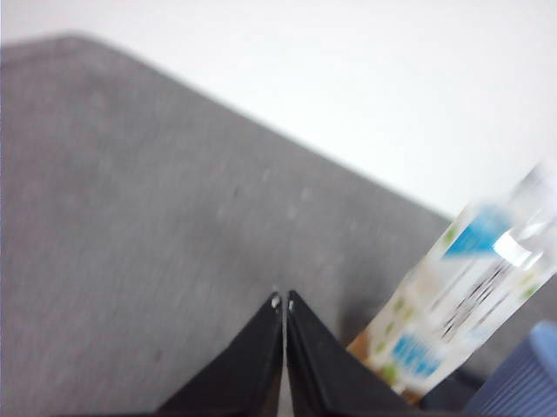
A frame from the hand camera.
The point at 83,234 or the pale bottle at 461,304: which one is farther away from the camera? Use a full sentence. -> Given the point at 83,234 and the pale bottle at 461,304, the farther one from the lens is the point at 83,234.
Estimate how far the point at 439,201 lies from the pale bottle at 461,304 in the physical scene. (in cm) A rough figure will do. Use a full sentence. -> The distance of the pale bottle at 461,304 from the point at 439,201 is about 53 cm.
Which one's nearer, the point at 422,385 or the point at 370,94? Use a full sentence. -> Between the point at 422,385 and the point at 370,94, the one more in the foreground is the point at 422,385.
What distance is the point at 83,54 from the camera at? (in cm) A rough figure will do. Answer in a sentence. -> The distance from the camera to the point at 83,54 comes out to 63 cm.
Could you estimate how far the point at 439,201 is from the camera? (in cm) A rough figure will do. Use a full sentence. -> In this image, the depth of the point at 439,201 is roughly 73 cm.
What's the length of the vector from the point at 83,234 to the point at 163,70? (in cm) A rough figure will do. Use a full sentence. -> Between the point at 83,234 and the point at 163,70, the distance is 45 cm.
is the camera less than 200 cm away from the point at 163,70
True or false? -> True
